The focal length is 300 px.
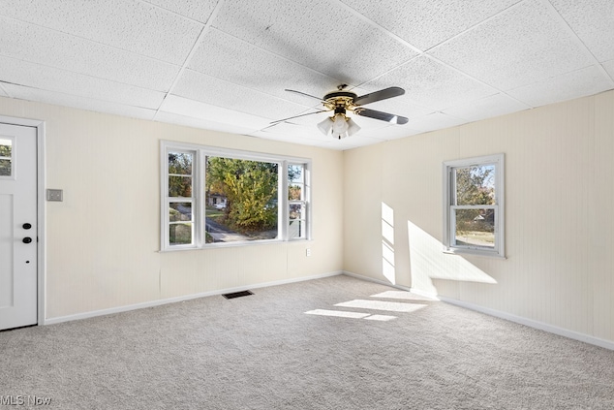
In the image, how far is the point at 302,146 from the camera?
5.38 meters

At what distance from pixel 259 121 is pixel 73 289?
297 centimetres

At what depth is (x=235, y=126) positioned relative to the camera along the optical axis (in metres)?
4.22

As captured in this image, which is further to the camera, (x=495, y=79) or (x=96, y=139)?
(x=96, y=139)

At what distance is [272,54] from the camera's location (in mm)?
2254

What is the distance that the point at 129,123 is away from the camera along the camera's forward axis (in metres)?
3.83

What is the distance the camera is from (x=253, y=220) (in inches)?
212

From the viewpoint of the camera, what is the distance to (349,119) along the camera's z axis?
9.27 feet

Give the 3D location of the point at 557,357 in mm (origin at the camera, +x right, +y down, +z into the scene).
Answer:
(2223, 1350, 2682)

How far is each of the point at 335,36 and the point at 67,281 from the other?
12.6ft

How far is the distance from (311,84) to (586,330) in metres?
3.61

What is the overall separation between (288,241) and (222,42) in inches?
141

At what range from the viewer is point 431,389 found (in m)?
2.21

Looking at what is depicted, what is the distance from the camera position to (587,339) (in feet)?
9.79

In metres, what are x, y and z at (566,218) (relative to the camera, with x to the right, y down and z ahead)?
(2.70, 0.14, 3.15)

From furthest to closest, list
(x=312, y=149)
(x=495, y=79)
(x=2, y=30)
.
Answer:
(x=312, y=149) → (x=495, y=79) → (x=2, y=30)

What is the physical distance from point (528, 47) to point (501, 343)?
2.61m

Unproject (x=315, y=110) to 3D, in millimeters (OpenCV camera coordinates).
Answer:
(96, -1094, 3515)

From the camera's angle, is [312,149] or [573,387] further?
[312,149]

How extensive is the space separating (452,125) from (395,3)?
283 cm

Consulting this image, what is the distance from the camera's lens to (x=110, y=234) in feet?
12.2

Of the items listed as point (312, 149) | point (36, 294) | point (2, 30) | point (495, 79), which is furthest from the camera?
point (312, 149)

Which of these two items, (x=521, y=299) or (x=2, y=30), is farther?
(x=521, y=299)
